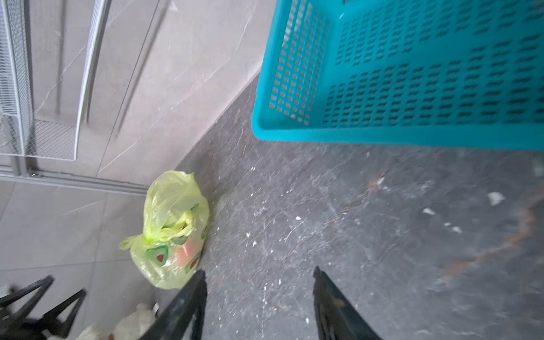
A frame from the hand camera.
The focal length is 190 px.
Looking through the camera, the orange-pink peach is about 0.44 m away.
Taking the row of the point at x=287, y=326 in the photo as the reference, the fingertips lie above it.
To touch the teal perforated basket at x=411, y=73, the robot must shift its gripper 0.18 m to the right, 0.08 m up and 0.19 m forward.
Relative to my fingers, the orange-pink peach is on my left.
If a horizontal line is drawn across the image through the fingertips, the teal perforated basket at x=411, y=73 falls above it.
